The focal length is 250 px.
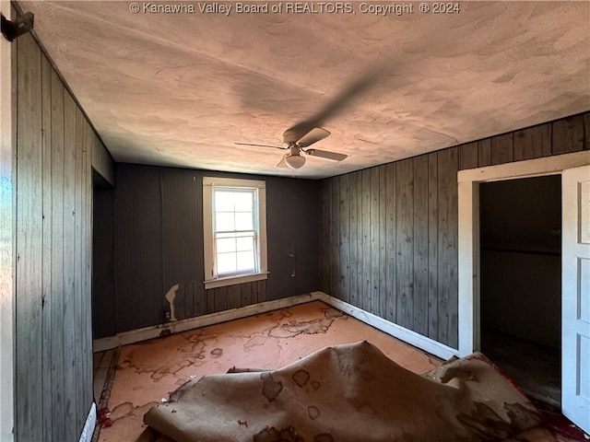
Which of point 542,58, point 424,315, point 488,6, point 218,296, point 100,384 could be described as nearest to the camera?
point 488,6

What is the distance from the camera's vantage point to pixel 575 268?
6.44ft

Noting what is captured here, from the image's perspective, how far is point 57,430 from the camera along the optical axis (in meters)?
1.30

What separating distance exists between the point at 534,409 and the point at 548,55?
2.54m

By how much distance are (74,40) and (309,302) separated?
4652mm

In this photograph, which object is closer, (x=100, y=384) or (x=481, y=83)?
(x=481, y=83)

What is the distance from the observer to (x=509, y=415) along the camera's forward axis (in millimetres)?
1918

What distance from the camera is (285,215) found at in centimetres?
467

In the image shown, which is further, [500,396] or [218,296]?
[218,296]

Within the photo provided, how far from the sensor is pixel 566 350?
202 cm

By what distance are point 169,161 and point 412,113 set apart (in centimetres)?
295

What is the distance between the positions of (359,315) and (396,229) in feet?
5.20

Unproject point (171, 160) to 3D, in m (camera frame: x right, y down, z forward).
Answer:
(-1.62, -0.80, 3.29)

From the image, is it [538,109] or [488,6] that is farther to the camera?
[538,109]

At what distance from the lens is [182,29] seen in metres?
1.03

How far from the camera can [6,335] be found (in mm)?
822

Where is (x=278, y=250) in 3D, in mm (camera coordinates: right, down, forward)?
(-298, 553, 4602)

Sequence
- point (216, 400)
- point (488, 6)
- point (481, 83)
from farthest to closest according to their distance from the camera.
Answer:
point (216, 400) > point (481, 83) > point (488, 6)

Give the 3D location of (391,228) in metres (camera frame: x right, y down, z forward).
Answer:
(1.39, 0.11, 3.60)

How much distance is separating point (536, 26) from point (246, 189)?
376 centimetres

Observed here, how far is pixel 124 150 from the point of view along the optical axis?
9.13 ft

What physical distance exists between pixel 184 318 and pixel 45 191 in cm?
305

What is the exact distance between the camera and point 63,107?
4.64 ft
